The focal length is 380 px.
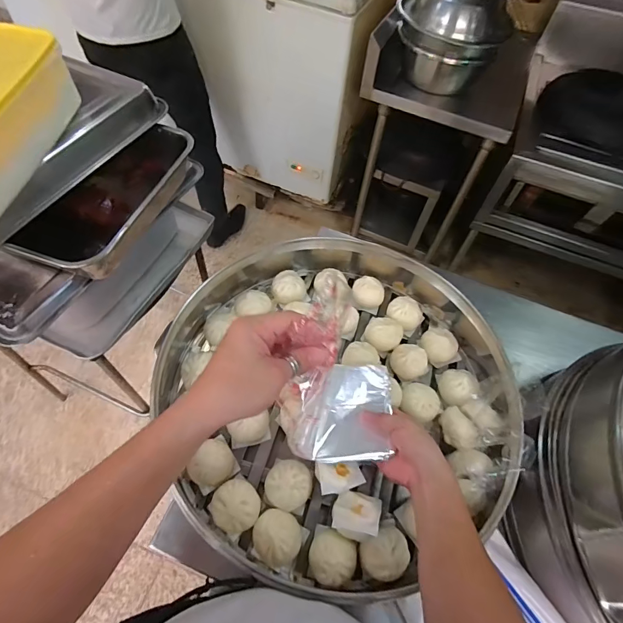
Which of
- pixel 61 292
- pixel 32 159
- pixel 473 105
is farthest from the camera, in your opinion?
pixel 473 105

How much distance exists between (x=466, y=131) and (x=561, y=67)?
78.1 cm

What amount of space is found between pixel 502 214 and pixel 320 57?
36.13 inches

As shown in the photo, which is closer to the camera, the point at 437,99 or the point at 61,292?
the point at 61,292

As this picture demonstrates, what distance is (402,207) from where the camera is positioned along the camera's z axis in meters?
2.122

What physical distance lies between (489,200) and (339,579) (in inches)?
55.50

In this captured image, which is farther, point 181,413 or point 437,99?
point 437,99

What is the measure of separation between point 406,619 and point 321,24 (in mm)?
1641

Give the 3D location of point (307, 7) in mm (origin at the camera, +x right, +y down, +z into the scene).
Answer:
(-14, -1047, 1314)

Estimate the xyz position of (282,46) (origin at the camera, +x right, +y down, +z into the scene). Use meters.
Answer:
(-0.109, -1.002, 1.443)

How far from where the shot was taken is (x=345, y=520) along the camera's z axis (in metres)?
0.522

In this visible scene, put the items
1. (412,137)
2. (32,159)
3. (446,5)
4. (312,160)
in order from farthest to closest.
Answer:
(312,160)
(412,137)
(446,5)
(32,159)

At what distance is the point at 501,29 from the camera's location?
1.193 meters

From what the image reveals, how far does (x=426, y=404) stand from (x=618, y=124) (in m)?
1.609

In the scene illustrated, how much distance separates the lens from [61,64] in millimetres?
554

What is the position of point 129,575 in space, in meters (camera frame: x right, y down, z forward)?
(-0.598, 0.865, 1.251)

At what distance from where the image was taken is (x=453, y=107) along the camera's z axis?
1.386 meters

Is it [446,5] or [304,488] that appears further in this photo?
[446,5]

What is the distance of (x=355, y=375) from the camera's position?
0.604 meters

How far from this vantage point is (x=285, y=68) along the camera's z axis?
59.52 inches

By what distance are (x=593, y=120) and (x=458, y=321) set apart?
4.535ft

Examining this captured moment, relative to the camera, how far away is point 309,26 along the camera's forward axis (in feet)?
4.429

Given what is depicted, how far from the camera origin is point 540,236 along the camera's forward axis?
155.2 centimetres
